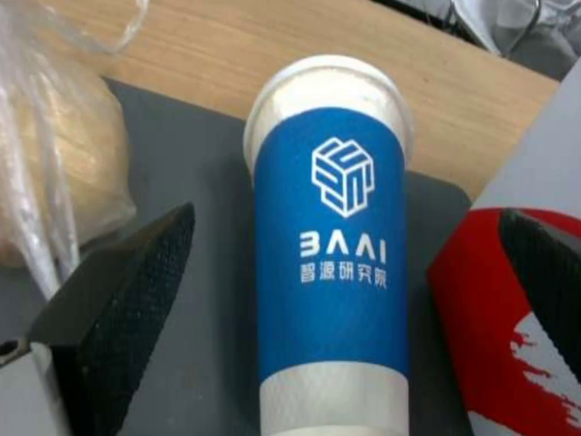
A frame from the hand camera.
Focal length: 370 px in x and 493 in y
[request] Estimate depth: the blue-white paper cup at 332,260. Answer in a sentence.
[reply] The blue-white paper cup at 332,260 sits about 13.8 cm away.
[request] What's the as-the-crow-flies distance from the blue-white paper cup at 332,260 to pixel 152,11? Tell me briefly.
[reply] Around 24.8 cm.
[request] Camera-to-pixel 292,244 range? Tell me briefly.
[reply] Looks like 14.4 cm.
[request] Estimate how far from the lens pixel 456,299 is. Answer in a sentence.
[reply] It's 19.4 cm away.
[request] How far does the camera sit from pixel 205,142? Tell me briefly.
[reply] Roughly 24.0 cm.
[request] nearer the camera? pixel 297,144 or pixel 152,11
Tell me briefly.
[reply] Pixel 297,144, it seems.
